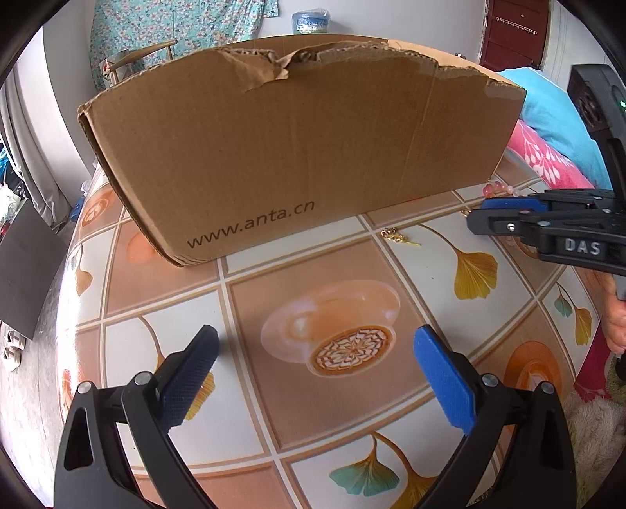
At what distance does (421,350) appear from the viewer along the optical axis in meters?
0.098

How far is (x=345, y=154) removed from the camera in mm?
113

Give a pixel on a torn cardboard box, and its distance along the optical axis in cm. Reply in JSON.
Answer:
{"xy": [289, 148], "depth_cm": 9.9}

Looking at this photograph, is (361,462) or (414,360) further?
(414,360)

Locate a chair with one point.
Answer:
(136, 58)

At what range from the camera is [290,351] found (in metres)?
0.110

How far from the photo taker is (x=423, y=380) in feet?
0.325

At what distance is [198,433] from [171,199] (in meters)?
0.111

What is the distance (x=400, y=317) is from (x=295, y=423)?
2.92 inches

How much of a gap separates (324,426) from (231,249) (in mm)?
109

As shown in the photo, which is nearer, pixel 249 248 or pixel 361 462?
pixel 361 462

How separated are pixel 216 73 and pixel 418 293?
0.141 m

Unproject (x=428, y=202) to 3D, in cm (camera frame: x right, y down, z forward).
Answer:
(9.0, -4.7, 16.8)

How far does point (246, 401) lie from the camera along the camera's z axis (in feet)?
0.313

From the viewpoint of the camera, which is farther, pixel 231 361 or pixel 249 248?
pixel 249 248

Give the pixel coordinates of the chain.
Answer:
[398,237]

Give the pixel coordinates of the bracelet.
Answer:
(493,189)

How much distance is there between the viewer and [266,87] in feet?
0.233

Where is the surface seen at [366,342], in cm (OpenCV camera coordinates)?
(2.6, 3.9, 11.2)

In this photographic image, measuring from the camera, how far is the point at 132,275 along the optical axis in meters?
0.133

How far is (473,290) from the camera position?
0.126 meters
